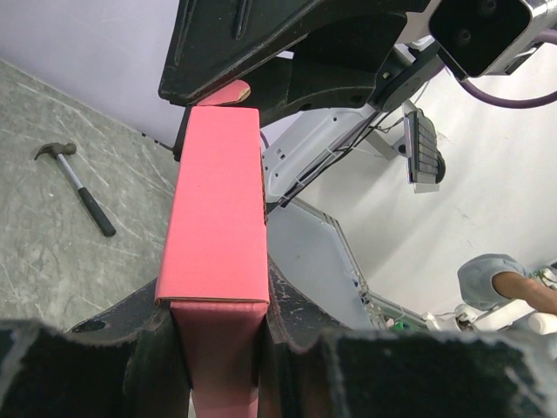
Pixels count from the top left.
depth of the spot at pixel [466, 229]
approximately 1.77 metres
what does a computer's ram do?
it temporarily holds the data and programs the computer is using right now.
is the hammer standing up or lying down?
lying down
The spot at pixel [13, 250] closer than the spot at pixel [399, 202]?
yep
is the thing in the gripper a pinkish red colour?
yes, it is
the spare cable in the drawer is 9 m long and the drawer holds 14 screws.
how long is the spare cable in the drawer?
9 m
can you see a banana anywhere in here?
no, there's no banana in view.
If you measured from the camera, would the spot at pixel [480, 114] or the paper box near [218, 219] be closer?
the paper box near [218, 219]
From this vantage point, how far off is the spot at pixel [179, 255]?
approximately 0.09 metres
